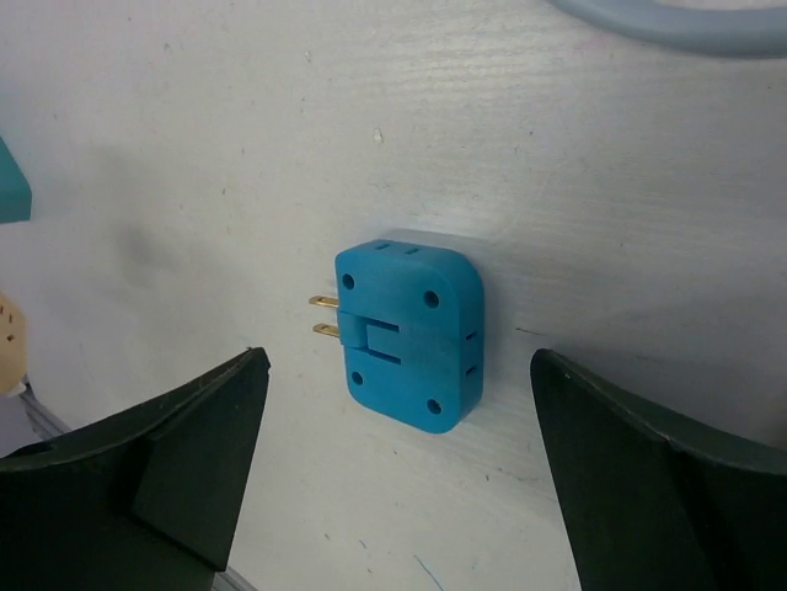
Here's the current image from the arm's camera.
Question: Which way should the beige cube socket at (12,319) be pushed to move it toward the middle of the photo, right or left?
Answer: Right.

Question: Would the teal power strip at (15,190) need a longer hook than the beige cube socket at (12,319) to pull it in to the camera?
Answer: Yes.

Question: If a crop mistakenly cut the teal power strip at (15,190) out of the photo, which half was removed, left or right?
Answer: Left.

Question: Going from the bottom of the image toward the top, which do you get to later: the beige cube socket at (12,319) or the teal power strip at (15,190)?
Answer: The teal power strip.

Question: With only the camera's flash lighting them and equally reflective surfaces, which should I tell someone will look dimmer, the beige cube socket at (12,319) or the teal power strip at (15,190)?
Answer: The teal power strip.

